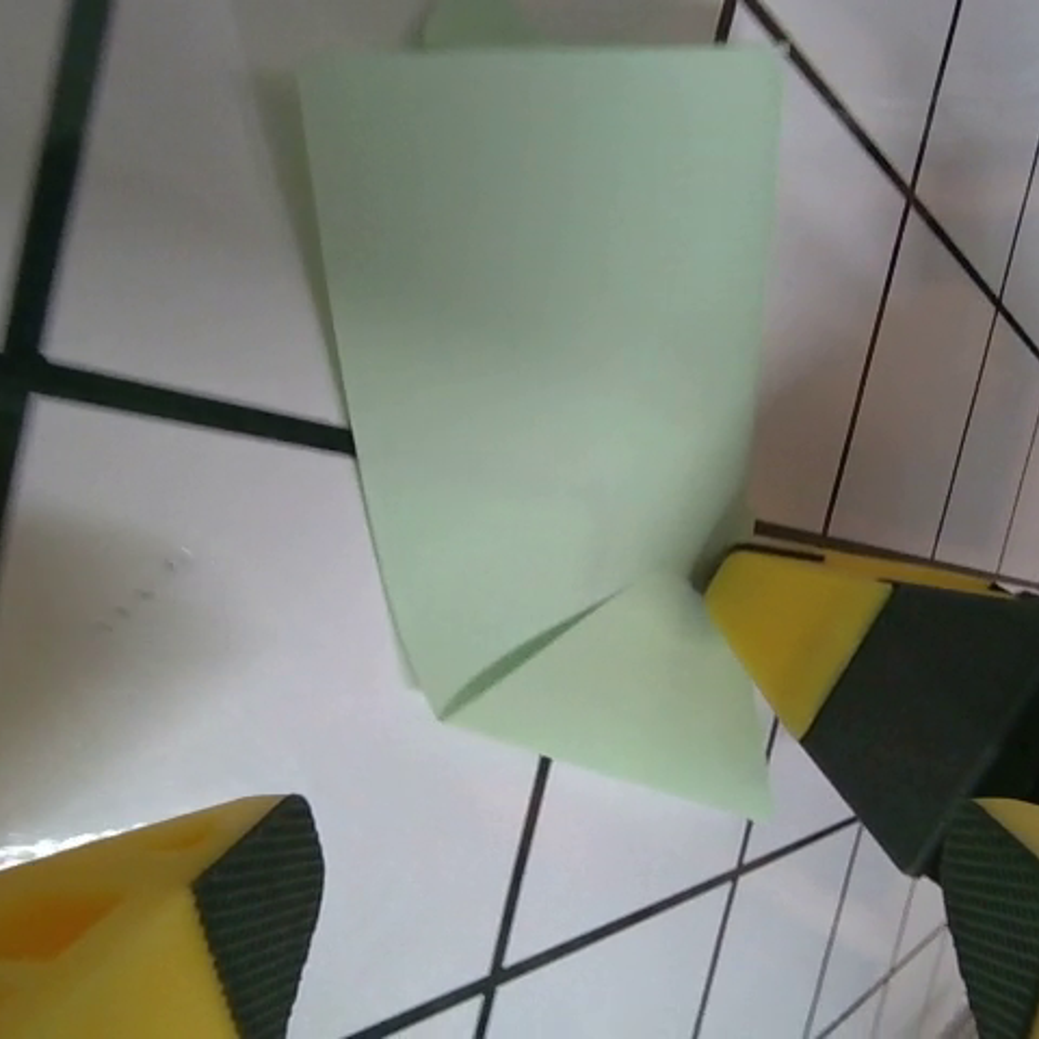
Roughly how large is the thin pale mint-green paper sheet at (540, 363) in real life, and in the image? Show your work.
Actual size ≈ 12.1 cm
Endpoints: (540, 53), (540, 750)
Apparent size = 750 − 53 = 697 px
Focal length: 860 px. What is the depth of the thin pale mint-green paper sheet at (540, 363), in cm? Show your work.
Distance from the camera = focal length × actual size ÷ apparent size = 860 × 12.1 ÷ 697 = 14.9 cm
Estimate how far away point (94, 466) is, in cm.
9.5
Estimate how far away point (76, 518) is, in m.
0.094
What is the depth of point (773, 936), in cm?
28.4
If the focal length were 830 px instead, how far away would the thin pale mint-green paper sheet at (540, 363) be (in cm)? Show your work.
Distance from the camera = focal length × actual size ÷ apparent size = 830 × 12.1 ÷ 697 = 14.4 cm
